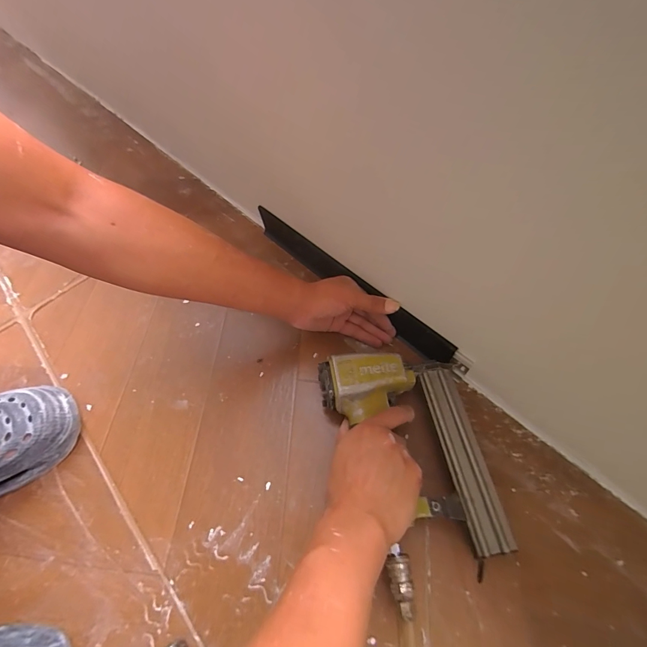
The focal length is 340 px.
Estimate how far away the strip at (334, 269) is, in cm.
51.5
